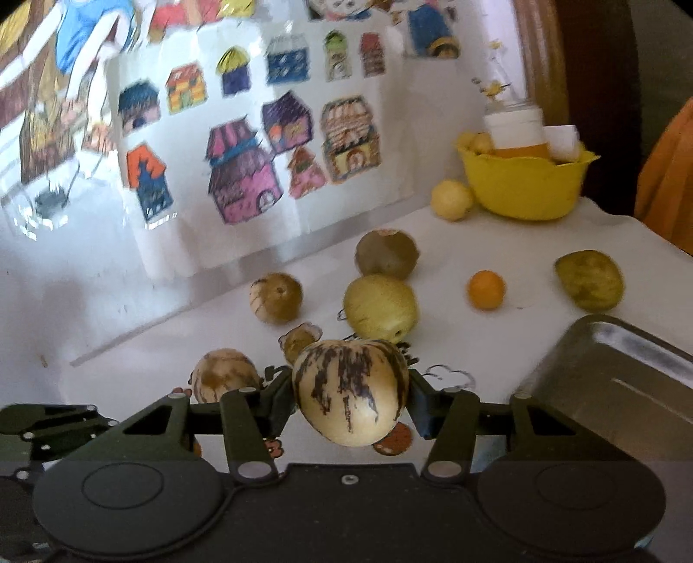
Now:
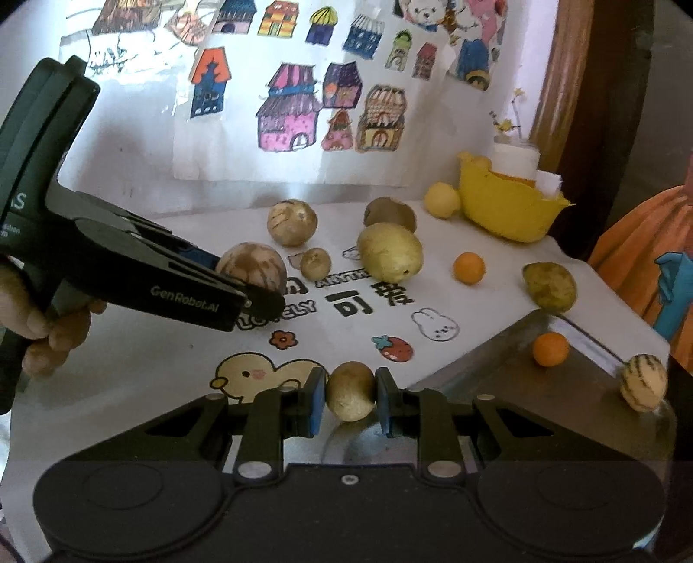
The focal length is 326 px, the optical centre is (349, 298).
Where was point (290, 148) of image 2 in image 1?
[259, 211]
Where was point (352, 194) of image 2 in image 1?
[349, 229]
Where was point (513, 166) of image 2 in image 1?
[516, 135]
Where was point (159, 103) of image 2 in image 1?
[112, 220]
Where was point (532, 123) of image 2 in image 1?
[524, 74]
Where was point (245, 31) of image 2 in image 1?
[157, 117]
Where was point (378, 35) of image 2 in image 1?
[303, 50]
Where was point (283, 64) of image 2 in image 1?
[212, 130]
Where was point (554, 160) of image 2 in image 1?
[562, 107]
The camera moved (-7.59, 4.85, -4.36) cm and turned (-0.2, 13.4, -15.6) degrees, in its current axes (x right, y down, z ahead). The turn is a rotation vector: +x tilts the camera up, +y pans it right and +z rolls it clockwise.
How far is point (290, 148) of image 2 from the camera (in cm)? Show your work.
In image 1: (259, 211)
Lens distortion: too large to triangulate
Depth by eye: about 35.8 cm
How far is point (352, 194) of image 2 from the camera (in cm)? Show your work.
In image 1: (349, 229)
Lens distortion: small
Without the rotation = (349, 229) rotated by (0.2, -13.4, 15.6) degrees = (292, 218)
Parallax in x = 292 - 352 = -60 px
Pixels from centre = 292 - 349 = -57 px
Depth = (focal length * move right - pixels from centre * move ahead) / parallax = (326 * (-7.59) - (-57) * (-4.36)) / (-60) = (-2474.34 - 248.52) / (-60) = -2722.86 / (-60) = 45.4 cm
